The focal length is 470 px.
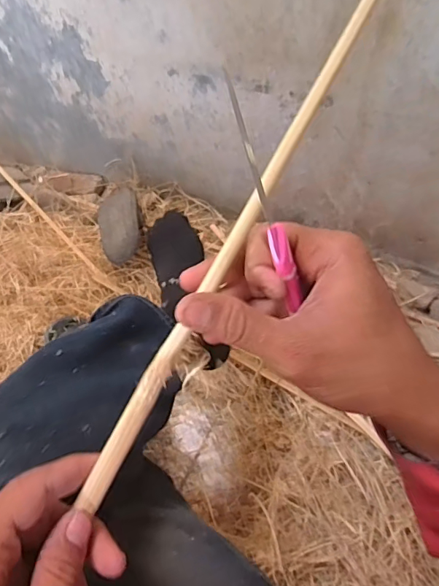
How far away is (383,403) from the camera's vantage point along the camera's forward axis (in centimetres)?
24.3

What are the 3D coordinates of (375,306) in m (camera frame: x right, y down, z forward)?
(0.074, 0.006, 0.244)

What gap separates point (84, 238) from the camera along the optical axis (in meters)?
1.226

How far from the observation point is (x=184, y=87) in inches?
43.35

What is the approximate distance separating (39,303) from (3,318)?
0.302ft

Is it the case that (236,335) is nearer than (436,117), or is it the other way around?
(236,335)

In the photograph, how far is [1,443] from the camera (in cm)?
32.1

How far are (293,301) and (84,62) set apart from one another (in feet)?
3.776

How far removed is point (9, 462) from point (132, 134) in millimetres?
1111

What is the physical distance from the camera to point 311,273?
0.258 metres

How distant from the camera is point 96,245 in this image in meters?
1.213

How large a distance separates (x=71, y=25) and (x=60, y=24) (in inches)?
1.52

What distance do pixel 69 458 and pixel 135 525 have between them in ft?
0.728

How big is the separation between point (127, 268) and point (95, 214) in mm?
239

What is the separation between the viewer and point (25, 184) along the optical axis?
141.2 cm

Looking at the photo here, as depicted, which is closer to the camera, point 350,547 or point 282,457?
point 350,547

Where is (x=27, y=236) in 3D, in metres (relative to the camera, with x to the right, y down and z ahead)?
(-0.500, -0.149, 1.158)

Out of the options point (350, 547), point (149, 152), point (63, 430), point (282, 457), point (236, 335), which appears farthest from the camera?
point (149, 152)

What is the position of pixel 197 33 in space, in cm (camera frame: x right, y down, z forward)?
(-5.1, -55.9, 99.4)

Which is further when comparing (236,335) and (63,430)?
(63,430)

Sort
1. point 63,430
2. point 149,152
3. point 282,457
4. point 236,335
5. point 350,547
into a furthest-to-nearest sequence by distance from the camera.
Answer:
1. point 149,152
2. point 282,457
3. point 350,547
4. point 63,430
5. point 236,335

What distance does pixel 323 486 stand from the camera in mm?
875

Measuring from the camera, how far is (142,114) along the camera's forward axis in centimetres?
120.5
